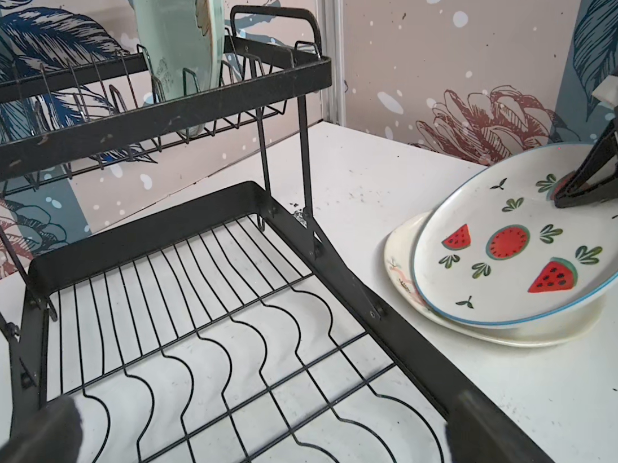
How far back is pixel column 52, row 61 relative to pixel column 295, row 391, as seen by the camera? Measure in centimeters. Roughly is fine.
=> 13 cm
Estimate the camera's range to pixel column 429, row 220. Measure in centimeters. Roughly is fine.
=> 47 cm
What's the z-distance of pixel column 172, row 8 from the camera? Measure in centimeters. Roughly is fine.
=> 28 cm
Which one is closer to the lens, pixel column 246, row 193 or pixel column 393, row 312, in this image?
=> pixel column 393, row 312
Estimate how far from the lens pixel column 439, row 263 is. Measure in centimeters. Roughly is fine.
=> 43 cm
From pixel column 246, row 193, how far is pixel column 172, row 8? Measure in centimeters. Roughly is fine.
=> 26 cm
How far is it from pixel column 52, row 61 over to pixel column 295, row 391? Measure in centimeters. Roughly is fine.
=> 51 cm
